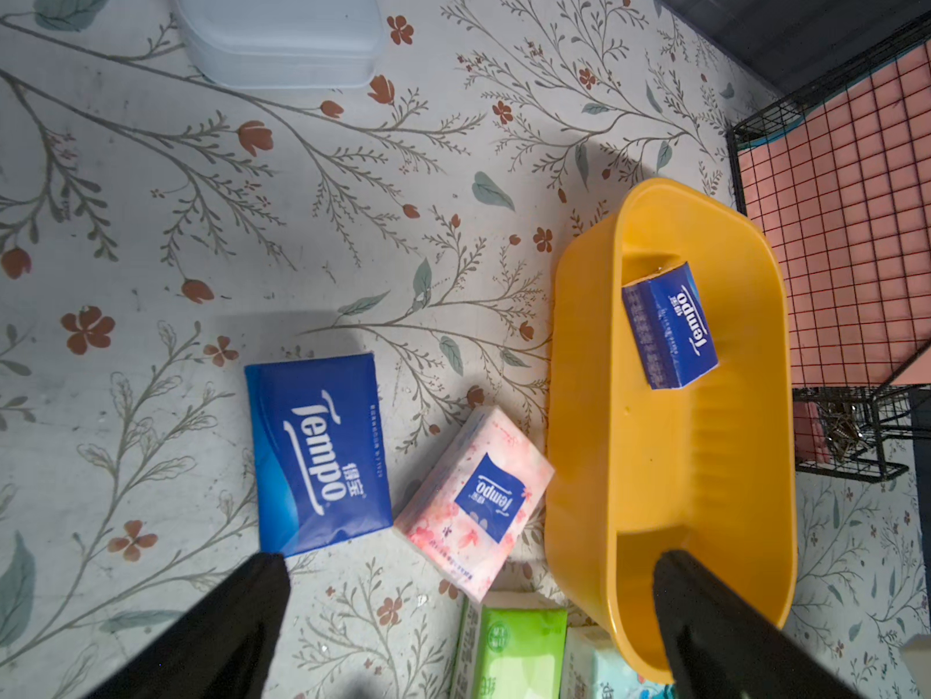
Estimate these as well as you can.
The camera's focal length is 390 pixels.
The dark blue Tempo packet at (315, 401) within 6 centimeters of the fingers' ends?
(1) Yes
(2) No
(2) No
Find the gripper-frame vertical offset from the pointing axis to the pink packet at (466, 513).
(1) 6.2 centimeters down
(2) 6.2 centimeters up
(1) 6.2 centimeters down
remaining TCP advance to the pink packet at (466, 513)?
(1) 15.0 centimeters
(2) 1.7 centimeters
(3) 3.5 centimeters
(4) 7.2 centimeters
(4) 7.2 centimeters
